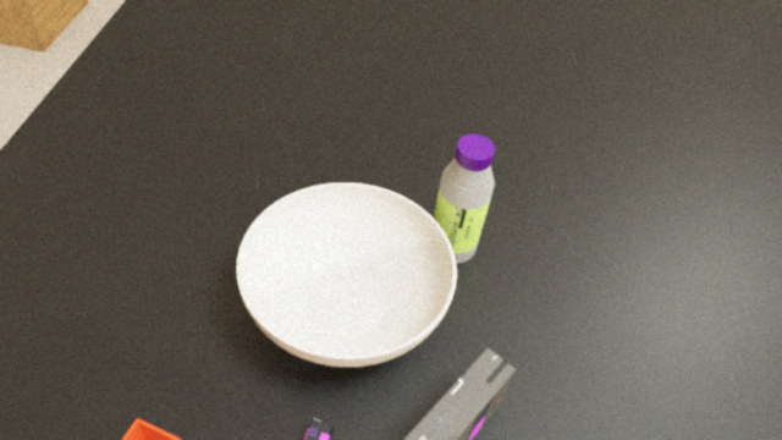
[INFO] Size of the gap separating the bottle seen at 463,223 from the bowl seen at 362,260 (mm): 12
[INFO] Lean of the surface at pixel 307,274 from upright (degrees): 62
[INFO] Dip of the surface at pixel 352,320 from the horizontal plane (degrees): 0
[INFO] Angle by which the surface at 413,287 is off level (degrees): 34
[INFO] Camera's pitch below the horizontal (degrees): 49
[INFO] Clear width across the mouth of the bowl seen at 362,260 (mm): 169
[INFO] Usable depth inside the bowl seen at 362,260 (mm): 56
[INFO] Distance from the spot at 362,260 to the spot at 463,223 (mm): 98
